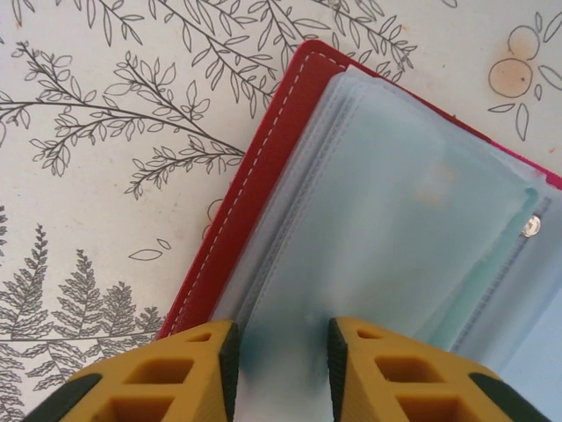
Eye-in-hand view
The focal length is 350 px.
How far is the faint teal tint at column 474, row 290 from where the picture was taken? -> Roughly 103 mm
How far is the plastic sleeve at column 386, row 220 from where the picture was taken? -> Roughly 90 mm
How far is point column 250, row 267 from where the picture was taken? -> Roughly 96 mm
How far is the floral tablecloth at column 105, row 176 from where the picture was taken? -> Roughly 97 mm
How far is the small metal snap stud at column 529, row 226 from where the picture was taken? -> Roughly 102 mm
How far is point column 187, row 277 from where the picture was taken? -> Roughly 100 mm
